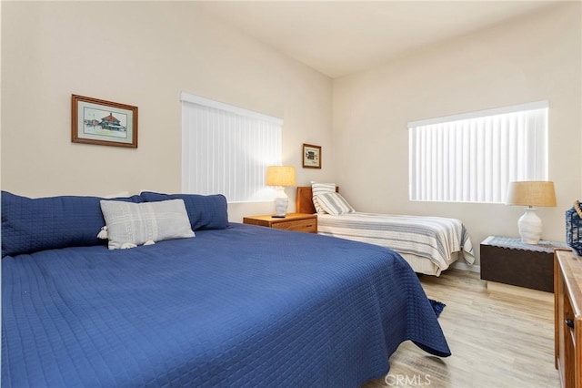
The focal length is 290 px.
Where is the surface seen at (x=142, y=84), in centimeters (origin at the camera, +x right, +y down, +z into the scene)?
(-128, -94, 246)

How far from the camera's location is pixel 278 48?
364cm

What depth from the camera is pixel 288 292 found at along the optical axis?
3.25 feet

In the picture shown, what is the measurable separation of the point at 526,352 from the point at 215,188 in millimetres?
2764

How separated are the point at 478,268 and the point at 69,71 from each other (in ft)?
14.2

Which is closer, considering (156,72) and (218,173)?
(156,72)

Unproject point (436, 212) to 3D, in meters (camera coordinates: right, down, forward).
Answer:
(1.86, 0.24, 3.66)

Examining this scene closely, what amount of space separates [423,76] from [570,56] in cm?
138

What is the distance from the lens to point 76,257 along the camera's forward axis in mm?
1420

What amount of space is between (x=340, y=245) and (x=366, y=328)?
51cm

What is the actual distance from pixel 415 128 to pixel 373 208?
1235 mm

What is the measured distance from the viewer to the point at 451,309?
2.31 meters

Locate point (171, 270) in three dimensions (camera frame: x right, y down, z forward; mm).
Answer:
(-511, 325, 1222)

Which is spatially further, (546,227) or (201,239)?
(546,227)

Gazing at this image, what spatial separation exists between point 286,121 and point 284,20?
3.90 feet

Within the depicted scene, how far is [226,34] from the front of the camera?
3090 mm

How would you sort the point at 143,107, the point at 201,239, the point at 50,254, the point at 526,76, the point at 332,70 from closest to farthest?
the point at 50,254
the point at 201,239
the point at 143,107
the point at 526,76
the point at 332,70

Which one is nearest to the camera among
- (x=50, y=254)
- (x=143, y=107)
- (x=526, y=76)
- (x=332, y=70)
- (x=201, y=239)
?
(x=50, y=254)

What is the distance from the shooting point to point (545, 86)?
9.50 feet

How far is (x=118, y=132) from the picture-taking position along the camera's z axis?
2314mm

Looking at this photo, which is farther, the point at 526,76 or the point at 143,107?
the point at 526,76

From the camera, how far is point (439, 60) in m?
3.58

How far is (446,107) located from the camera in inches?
139
